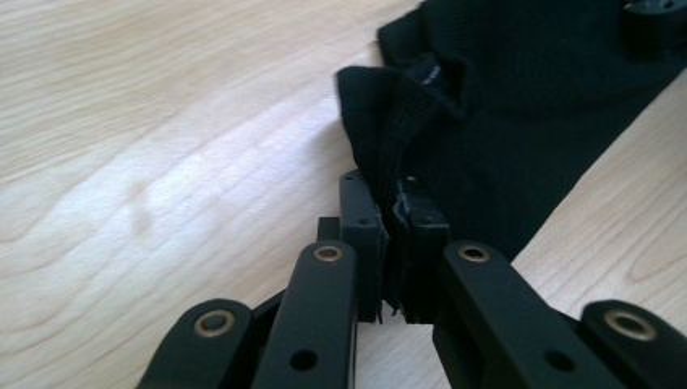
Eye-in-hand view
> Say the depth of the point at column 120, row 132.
~10.9 cm
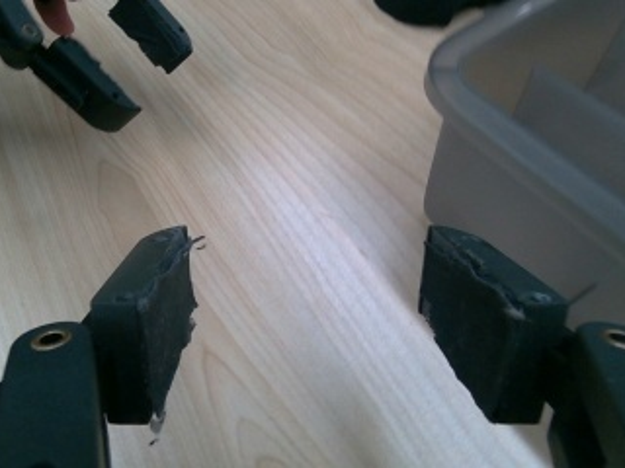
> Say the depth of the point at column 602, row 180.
~18.2 cm
